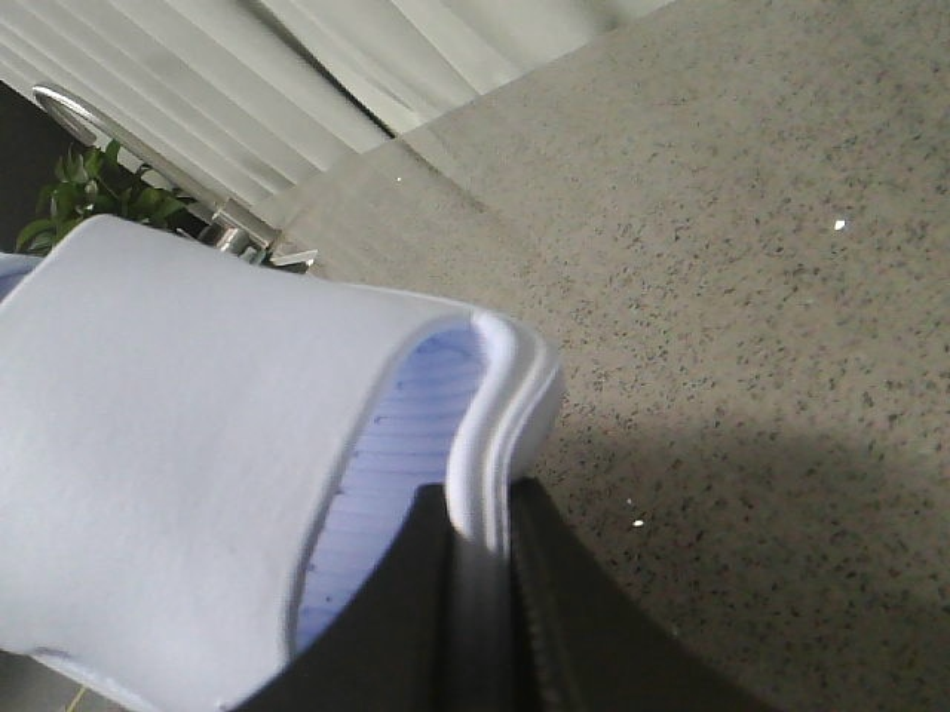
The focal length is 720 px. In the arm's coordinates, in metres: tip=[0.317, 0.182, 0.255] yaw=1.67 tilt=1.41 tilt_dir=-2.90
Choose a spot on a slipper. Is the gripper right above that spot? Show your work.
Slipper: at (226, 426)
Spot straight below the gripper: below the picture
Gap right in the picture ≈ -0.027 m
Gap up in the picture ≈ 0.020 m
Picture right, in the arm's axes = (cos(yaw), sin(yaw)) = (cos(1.67), sin(1.67)) = (-0.099, 0.995)
Picture up, in the arm's axes = (-sin(yaw), cos(yaw)) = (-0.995, -0.099)
Move = gap right * picture right + gap up * picture up = -0.027 * (-0.099, 0.995) + 0.020 * (-0.995, -0.099) = (-0.017, -0.029) m
New position = tip + move = (0.317, 0.182) + (-0.017, -0.029) = (0.300, 0.153) m
Distance to move = sqrt((-0.017)^2 + (-0.029)^2) = 0.034 m
Lined up (within 0.02 m)? 0.034 >= 0.02, so no
